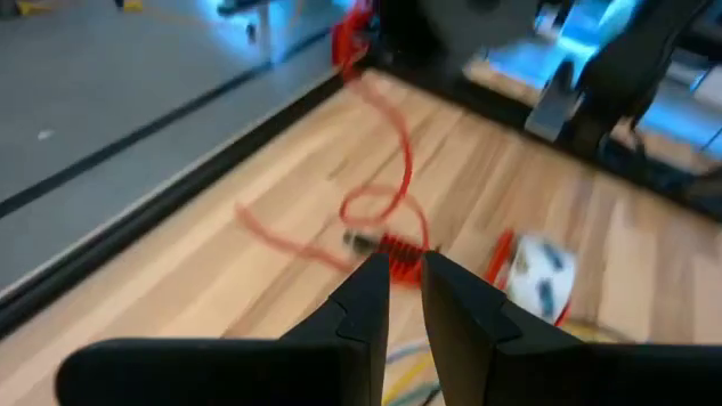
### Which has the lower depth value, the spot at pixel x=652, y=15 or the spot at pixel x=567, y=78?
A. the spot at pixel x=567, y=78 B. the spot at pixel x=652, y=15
B

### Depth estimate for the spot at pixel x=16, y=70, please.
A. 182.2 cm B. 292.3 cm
A

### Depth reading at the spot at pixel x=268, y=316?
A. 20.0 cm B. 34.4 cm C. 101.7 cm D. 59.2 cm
B

